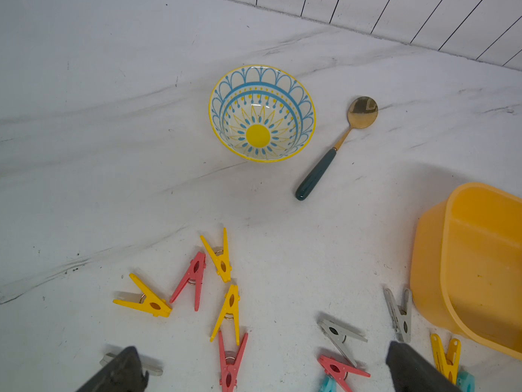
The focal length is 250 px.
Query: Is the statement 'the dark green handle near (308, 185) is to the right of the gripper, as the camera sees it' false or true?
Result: true
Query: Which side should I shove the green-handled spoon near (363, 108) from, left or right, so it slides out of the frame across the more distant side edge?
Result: right
